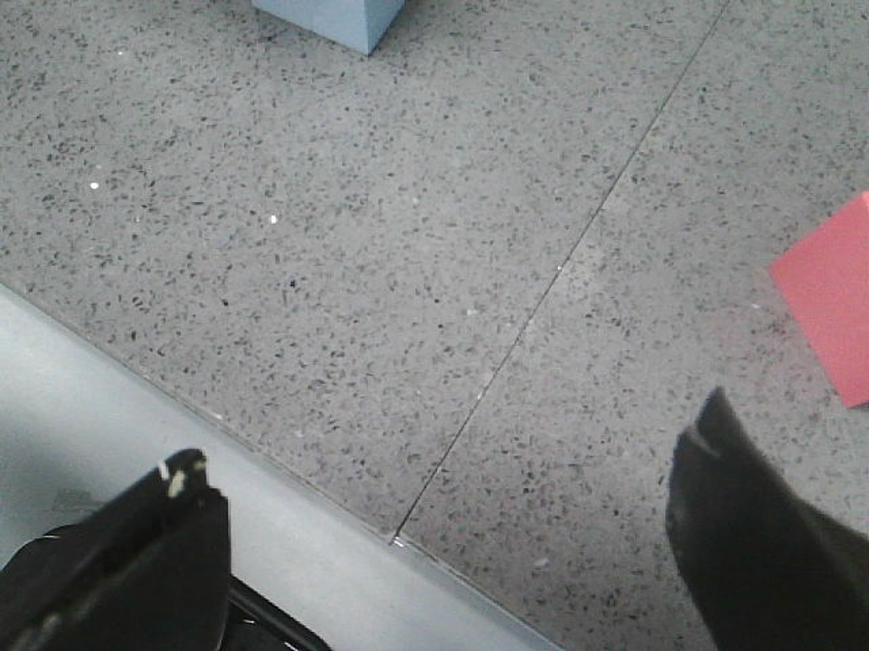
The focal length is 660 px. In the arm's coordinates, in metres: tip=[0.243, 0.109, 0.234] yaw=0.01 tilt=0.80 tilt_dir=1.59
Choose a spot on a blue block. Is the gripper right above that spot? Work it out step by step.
Blue block: at (355, 23)
Going straight down, the gripper lands at: (450, 556)
Offset right in the picture ≈ -0.032 m
Offset up in the picture ≈ 0.212 m
Picture right, in the arm's axes = (cos(yaw), sin(yaw)) = (cos(0.01), sin(0.01)) = (1.000, 0.010)
Picture up, in the arm's axes = (-sin(yaw), cos(yaw)) = (-0.010, 1.000)
Move = offset right × picture right + offset up × picture up = -0.032 × (1.000, 0.010) + 0.212 × (-0.010, 1.000) = (-0.034, 0.212) m
New position = tip + move = (0.243, 0.109) + (-0.034, 0.212) = (0.209, 0.321) m
Distance to move = √((-0.034)² + 0.212²) = 0.215 m
Lined up (within 0.02 m)? 0.215 ≥ 0.02, so no
